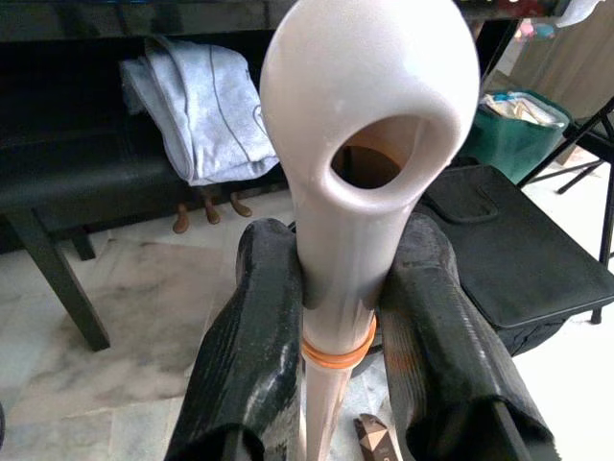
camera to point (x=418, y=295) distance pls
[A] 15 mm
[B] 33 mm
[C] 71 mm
C
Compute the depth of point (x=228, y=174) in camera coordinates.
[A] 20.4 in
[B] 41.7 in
A
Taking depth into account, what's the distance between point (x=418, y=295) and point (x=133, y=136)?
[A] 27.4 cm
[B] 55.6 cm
B
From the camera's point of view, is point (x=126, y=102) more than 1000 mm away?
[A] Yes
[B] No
B
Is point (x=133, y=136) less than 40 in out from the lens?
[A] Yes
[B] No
A
